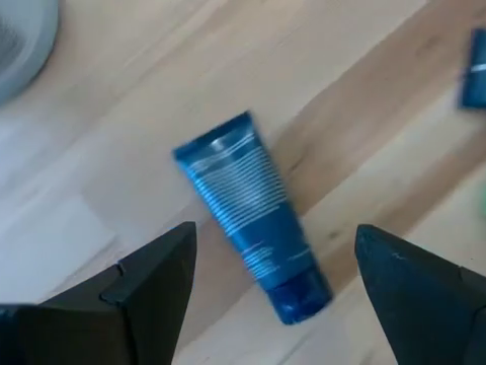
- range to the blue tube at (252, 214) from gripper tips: 44 mm
